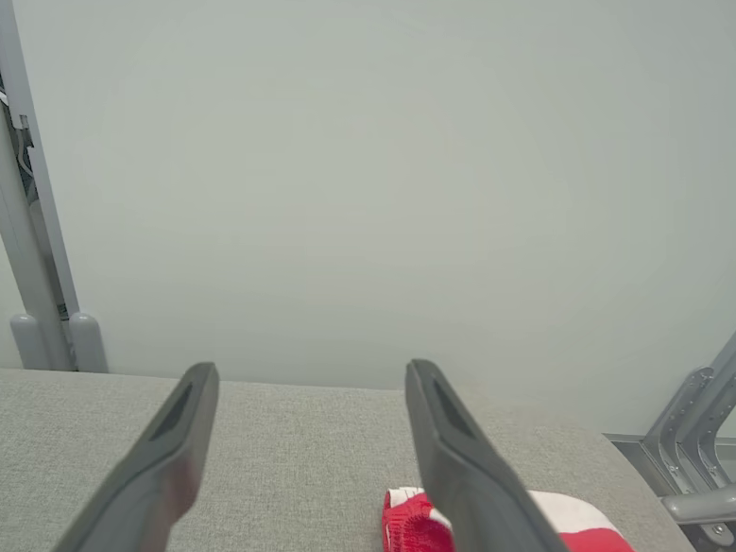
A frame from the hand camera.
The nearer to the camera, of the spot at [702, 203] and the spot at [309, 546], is the spot at [309, 546].
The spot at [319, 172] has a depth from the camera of 438 mm.
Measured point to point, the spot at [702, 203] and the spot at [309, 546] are 511 mm apart.
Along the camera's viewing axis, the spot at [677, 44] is 435 mm out.
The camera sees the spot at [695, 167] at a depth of 497 mm.
